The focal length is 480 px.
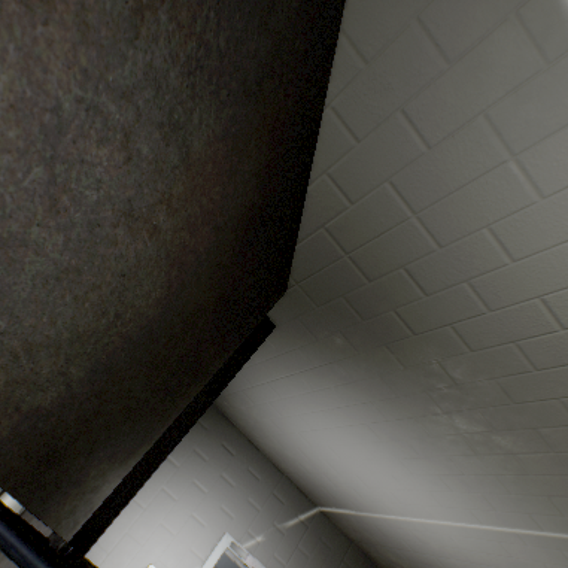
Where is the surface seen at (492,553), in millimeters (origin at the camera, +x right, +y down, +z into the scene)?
(1421, 1842, 3060)

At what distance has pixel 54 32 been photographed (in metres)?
0.74

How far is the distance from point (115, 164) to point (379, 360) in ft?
5.97

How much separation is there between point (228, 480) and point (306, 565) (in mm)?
1090

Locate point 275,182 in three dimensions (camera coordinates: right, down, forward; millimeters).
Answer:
(-31, -342, 1715)

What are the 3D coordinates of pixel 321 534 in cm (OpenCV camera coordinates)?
(35, 236, 423)

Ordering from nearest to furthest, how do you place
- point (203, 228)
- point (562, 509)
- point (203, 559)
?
point (203, 228) < point (562, 509) < point (203, 559)

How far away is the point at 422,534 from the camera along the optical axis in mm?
3460

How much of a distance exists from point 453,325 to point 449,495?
1487mm

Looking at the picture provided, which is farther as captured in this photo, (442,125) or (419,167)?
(419,167)

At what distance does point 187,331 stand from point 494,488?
6.73 feet

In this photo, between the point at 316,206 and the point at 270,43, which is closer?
the point at 270,43

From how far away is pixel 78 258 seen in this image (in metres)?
1.01

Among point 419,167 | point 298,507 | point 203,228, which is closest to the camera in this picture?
point 203,228

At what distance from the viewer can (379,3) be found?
148cm

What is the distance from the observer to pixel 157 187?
44.6 inches

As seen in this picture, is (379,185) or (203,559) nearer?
(379,185)

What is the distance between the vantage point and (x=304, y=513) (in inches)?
166

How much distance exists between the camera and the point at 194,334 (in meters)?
1.74

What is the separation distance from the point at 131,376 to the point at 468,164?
1.27m

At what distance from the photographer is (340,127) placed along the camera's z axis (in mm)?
1786

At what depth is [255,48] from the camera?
48.2 inches

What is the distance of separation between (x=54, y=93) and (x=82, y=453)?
3.52ft
